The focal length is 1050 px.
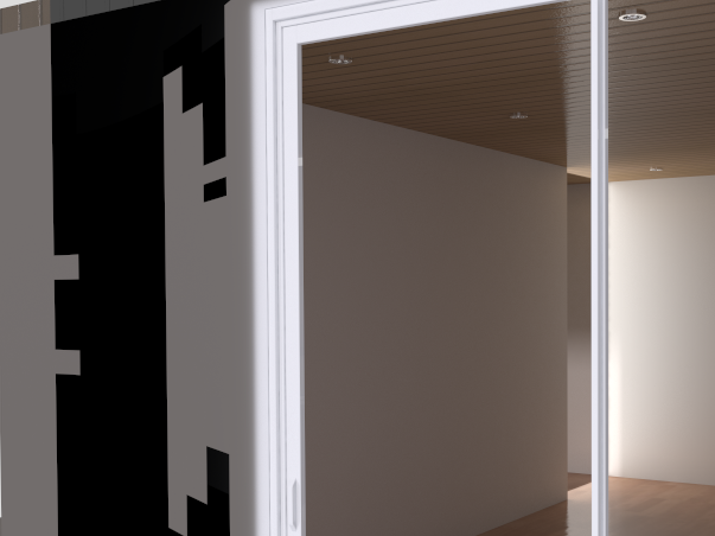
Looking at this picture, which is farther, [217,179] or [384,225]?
[384,225]

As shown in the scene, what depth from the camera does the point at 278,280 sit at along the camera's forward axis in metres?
3.49

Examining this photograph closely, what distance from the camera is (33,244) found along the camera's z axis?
4.18 meters

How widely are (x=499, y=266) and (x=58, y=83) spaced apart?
13.4 ft

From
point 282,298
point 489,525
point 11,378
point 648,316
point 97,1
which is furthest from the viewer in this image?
point 648,316

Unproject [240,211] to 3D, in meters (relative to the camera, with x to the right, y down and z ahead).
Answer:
(-0.39, -0.19, 3.56)

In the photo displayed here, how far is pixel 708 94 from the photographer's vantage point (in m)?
5.38

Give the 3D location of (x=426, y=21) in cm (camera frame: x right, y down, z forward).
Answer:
(21, -73, 318)

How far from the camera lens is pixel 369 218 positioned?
6.22m

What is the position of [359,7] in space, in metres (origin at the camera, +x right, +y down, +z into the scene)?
(0.01, -0.80, 3.31)

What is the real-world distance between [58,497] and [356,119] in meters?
2.91

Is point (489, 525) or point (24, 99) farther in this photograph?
point (489, 525)

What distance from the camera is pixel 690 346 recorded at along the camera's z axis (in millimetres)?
9036

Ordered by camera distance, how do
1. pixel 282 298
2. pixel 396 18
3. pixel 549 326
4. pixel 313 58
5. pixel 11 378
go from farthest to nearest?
pixel 549 326 > pixel 313 58 > pixel 11 378 > pixel 282 298 > pixel 396 18

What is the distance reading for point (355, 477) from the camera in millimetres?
6044

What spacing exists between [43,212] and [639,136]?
4110mm

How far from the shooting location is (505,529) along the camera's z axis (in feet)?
24.1

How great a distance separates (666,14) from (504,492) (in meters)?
4.46

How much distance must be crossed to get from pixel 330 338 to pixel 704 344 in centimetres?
443

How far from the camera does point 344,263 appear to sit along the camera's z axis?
6012 mm

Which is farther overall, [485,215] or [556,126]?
[485,215]

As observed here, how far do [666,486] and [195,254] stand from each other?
6.40 meters

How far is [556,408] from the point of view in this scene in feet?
27.1
